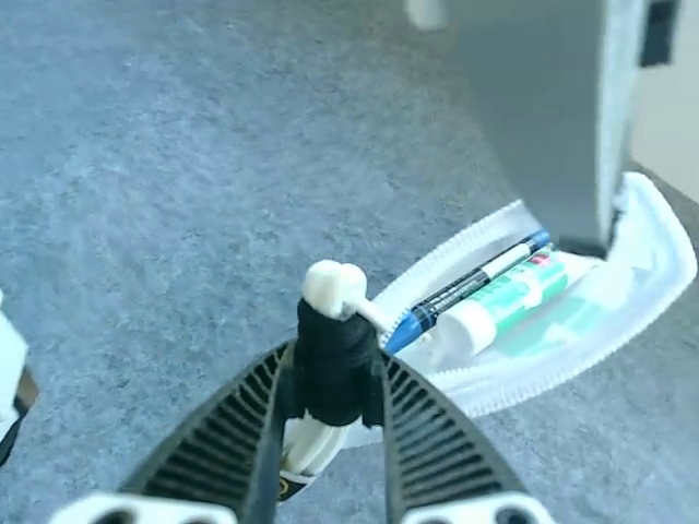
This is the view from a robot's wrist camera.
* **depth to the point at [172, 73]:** 398 millimeters.
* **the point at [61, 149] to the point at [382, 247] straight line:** 230 millimeters.
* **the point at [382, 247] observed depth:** 354 millimeters.
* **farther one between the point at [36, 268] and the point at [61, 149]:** The point at [61, 149].
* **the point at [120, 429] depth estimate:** 256 millimeters.
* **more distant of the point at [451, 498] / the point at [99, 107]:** The point at [99, 107].
